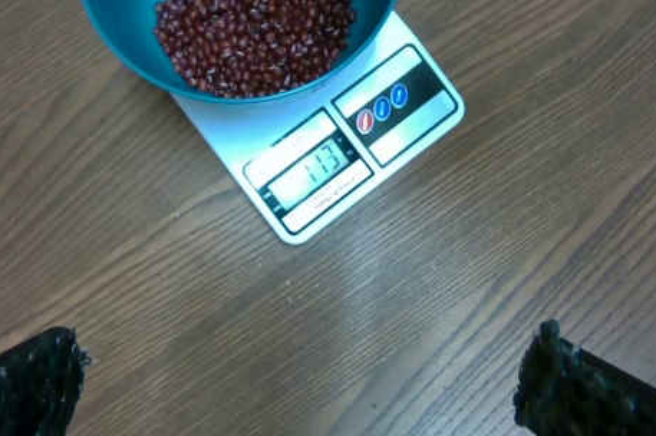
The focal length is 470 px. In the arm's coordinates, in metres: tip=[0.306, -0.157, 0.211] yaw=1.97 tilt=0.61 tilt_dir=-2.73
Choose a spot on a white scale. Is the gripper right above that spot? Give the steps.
White scale: pixel (399, 102)
Spot straight below the gripper: (309, 291)
Error right in the image ≈ 0.057 m
Error up in the image ≈ 0.125 m
Image right, in the arm's axes = (cos(yaw), sin(yaw)) = (cos(1.97), sin(1.97)) = (-0.389, 0.921)
Image up, in the arm's axes = (-sin(yaw), cos(yaw)) = (-0.921, -0.389)
Move = error right · image right + error up · image up = 0.057 · (-0.389, 0.921) + 0.125 · (-0.921, -0.389) = (-0.137, 0.004) m
New position = tip + move = (0.306, -0.157) + (-0.137, 0.004) = (0.169, -0.153) m
Length of the move = √((-0.137)² + 0.004²) = 0.137 m
Lined up (within 0.02 m)? 0.137 ≥ 0.02, so no
